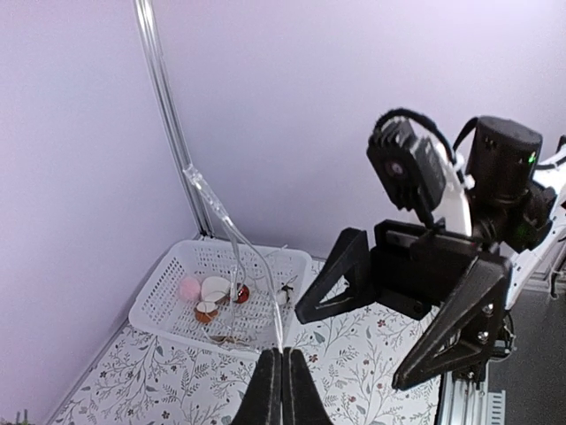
1. Nearer to camera: the spot at (134, 347), or the spot at (152, 236)?
the spot at (134, 347)
2. Say the depth of the spot at (209, 292).
around 68.0 cm
3. depth from camera for the spot at (475, 75)
around 42.8 cm
4. How far into the scene is the spot at (473, 42), counting from the camera?
around 39.5 cm
5. How far from the camera would you say the spot at (311, 139) is?
around 64.1 cm
6. depth from camera for the spot at (361, 165)
around 63.0 cm
7. Please give distance of the spot at (311, 139) from the spot at (209, 292).
around 42.2 cm
